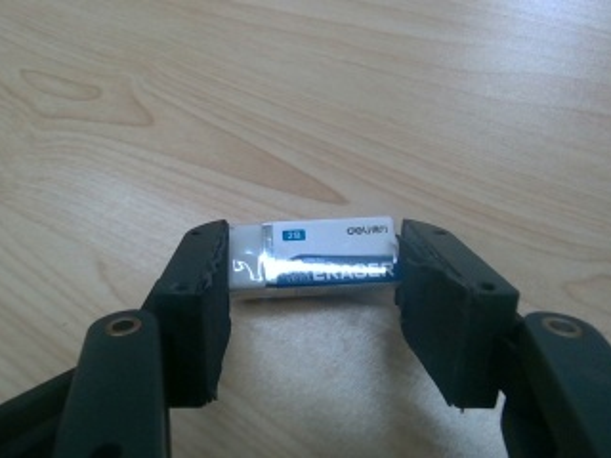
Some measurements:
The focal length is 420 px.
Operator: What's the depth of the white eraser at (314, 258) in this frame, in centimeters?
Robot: 9.1
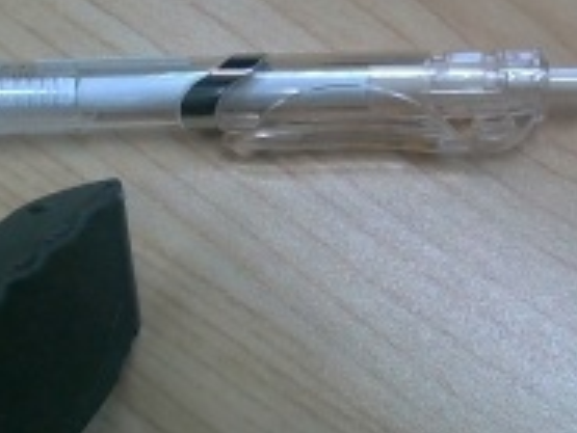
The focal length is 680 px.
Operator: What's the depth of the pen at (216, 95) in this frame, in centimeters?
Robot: 10.6
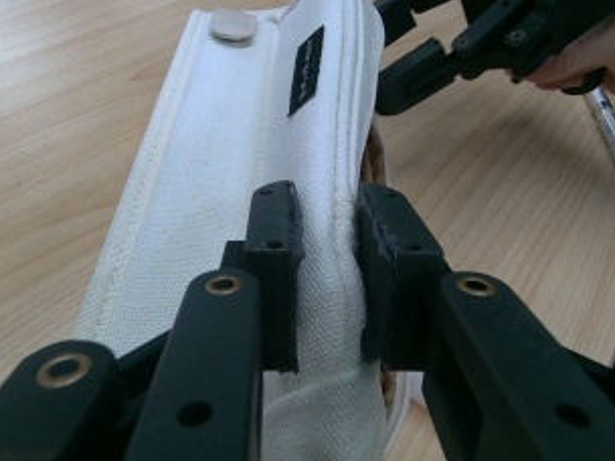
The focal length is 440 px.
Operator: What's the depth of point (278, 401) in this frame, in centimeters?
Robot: 10.0
